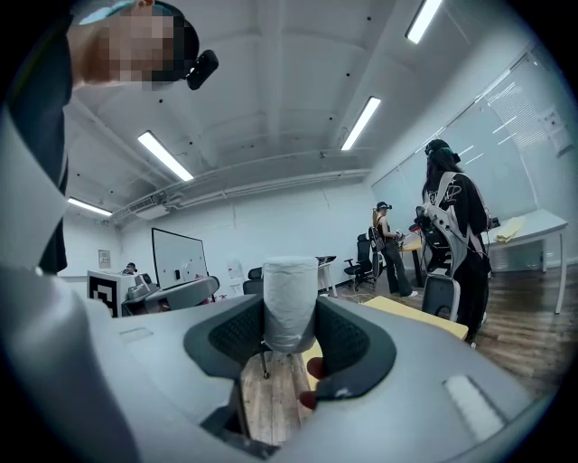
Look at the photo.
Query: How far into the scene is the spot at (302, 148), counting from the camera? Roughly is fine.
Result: 319 cm
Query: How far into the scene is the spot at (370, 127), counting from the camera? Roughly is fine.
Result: 239 cm
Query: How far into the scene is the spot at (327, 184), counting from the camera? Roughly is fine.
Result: 336 cm
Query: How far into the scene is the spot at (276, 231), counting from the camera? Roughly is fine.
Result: 305 cm
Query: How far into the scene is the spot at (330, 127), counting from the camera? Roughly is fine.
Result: 259 cm
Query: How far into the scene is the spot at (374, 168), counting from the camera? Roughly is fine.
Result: 288 cm
